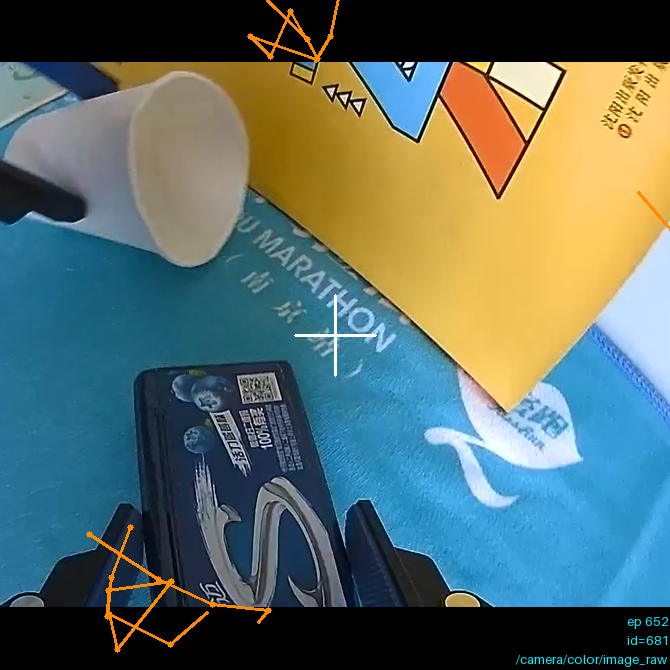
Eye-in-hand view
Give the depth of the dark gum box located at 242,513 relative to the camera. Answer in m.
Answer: 0.115 m.
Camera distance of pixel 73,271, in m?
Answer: 0.184 m.
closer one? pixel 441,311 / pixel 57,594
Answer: Pixel 57,594.
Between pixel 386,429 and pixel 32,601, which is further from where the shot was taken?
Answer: Pixel 386,429.
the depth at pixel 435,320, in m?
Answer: 0.181 m.
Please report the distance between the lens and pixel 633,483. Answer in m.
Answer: 0.167 m.
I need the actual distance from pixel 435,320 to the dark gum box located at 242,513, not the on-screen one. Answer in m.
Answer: 0.104 m.
